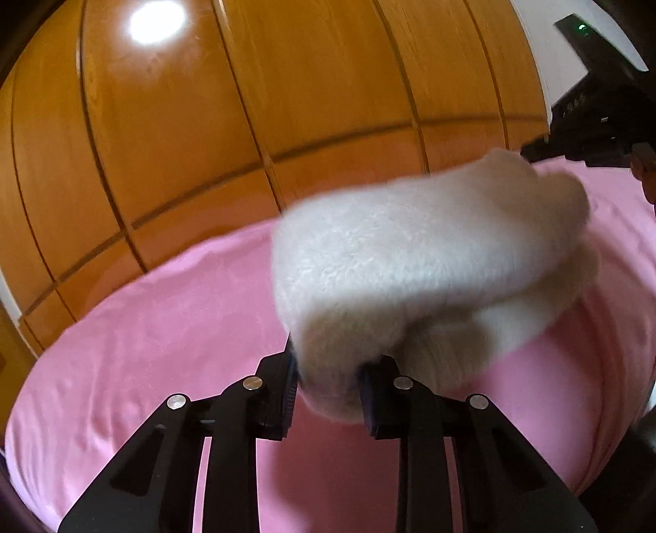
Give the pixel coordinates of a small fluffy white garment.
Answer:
(418,263)

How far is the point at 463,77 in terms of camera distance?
42.7 centimetres

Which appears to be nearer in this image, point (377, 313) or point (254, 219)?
point (377, 313)

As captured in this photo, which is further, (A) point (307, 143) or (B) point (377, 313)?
(A) point (307, 143)

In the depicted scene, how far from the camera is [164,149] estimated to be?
37.3cm

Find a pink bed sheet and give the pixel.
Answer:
(156,336)

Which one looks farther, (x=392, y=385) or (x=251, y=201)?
(x=251, y=201)

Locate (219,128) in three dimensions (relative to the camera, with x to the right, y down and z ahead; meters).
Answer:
(-0.206, -0.275, 0.391)

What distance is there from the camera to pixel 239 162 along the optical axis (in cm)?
43.3

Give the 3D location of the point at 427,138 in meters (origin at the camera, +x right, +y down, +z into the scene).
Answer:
(0.234, -0.314, 0.497)

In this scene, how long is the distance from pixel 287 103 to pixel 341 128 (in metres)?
0.120

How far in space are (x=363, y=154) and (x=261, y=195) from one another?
229 millimetres

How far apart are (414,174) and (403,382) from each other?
557 mm

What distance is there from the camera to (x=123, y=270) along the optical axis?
437mm

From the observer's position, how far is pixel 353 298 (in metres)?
0.091

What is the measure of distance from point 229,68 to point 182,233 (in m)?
0.350

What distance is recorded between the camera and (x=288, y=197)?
48.8cm

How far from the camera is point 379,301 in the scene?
0.091 m

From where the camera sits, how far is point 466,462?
0.158 ft
